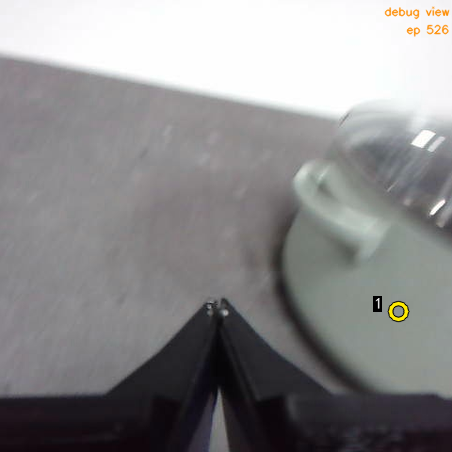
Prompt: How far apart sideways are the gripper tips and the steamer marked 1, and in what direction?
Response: 10.6 cm right

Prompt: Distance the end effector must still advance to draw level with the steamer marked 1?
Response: 10.3 cm

